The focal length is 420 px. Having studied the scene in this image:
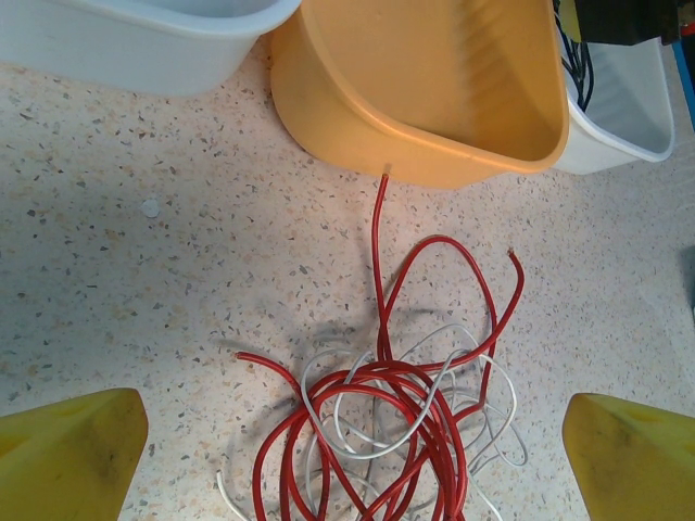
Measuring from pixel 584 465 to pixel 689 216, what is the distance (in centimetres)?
52.2

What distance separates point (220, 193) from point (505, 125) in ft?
0.583

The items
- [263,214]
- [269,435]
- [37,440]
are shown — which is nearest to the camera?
[37,440]

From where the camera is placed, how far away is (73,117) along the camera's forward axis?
6.50 inches

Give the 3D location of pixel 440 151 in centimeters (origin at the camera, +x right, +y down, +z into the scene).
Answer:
(3.9, -4.6, 17.8)

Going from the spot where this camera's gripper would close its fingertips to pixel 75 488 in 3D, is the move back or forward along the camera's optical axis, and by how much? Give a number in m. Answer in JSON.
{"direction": "back", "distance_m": 0.021}

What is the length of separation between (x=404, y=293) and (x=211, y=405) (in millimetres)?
116

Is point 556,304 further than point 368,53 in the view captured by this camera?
Yes

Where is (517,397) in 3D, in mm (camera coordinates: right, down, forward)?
(108, 87, 266)

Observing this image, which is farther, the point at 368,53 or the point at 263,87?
the point at 368,53

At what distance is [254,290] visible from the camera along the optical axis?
0.190 metres

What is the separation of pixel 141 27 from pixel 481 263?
222 millimetres

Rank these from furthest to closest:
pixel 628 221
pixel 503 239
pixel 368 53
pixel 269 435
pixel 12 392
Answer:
1. pixel 628 221
2. pixel 503 239
3. pixel 368 53
4. pixel 269 435
5. pixel 12 392

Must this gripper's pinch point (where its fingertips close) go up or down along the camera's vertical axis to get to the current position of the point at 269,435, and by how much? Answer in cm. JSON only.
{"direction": "down", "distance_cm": 3.7}

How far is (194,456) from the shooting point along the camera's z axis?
164 millimetres

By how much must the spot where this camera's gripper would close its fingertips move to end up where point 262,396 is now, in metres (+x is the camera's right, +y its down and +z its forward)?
(-0.038, 0.025, 0.089)

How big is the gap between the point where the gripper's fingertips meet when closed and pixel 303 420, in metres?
0.096

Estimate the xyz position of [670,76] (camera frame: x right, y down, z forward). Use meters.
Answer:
(0.412, -0.234, 0.533)

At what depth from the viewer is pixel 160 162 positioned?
0.589 ft

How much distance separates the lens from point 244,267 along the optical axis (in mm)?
190

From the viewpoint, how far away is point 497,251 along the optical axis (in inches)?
11.23

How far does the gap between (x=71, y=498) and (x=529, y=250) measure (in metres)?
0.297

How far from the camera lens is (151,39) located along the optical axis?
132 mm

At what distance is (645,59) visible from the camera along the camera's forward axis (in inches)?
13.57

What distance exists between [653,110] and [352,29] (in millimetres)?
259

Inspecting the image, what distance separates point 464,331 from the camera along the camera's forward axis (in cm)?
25.3

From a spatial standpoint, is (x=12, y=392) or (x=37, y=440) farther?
(x=12, y=392)
